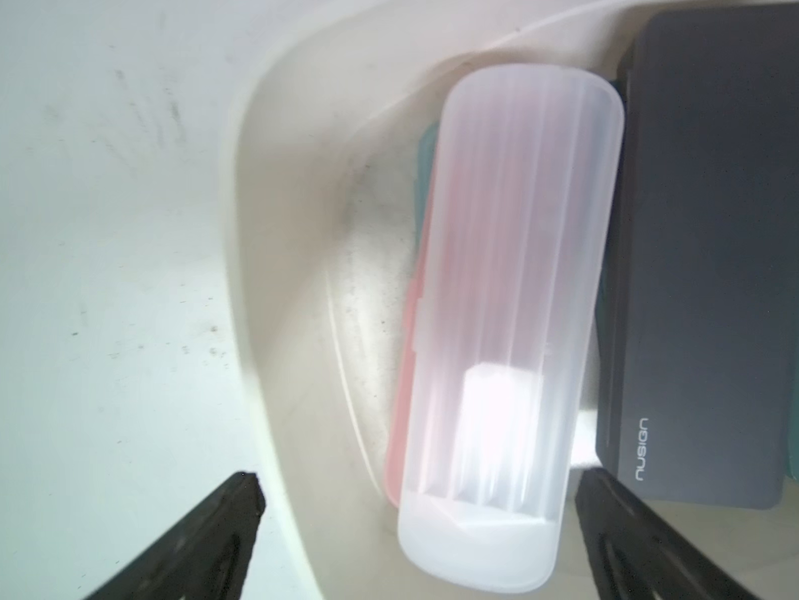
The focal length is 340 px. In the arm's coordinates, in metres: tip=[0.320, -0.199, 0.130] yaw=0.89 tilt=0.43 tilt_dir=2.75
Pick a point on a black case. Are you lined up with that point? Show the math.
Black case: at (722, 71)
Spot straight below the gripper: (438, 410)
Error right in the image ≈ 0.113 m
Error up in the image ≈ 0.131 m
Image right, in the arm's axes = (cos(yaw), sin(yaw)) = (cos(0.89), sin(0.89)) = (0.629, 0.777)
Image up, in the arm's axes = (-sin(yaw), cos(yaw)) = (-0.777, 0.629)
Move = error right * image right + error up * image up = 0.113 * (0.629, 0.777) + 0.131 * (-0.777, 0.629) = (-0.031, 0.170) m
Goal = tip + move = (0.320, -0.199) + (-0.031, 0.170) = (0.289, -0.029) m
Distance to move = sqrt((-0.031)^2 + 0.170^2) = 0.173 m
Lined up (within 0.02 m)? 0.173 >= 0.02, so no
